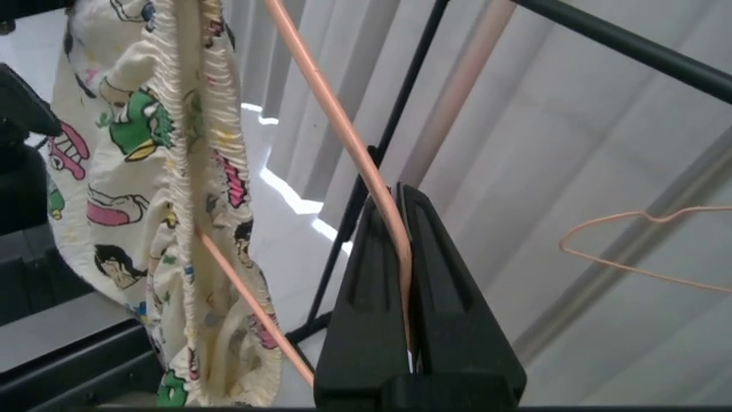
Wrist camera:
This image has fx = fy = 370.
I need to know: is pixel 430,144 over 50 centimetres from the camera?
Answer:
Yes
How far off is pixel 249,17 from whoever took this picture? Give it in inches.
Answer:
75.3 inches
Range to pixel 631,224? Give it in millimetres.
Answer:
821 millimetres
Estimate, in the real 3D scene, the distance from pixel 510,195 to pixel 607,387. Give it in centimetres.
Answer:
53.5 centimetres
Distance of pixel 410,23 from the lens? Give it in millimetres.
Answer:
1138 millimetres
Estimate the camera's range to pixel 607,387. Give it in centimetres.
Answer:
91.0 centimetres
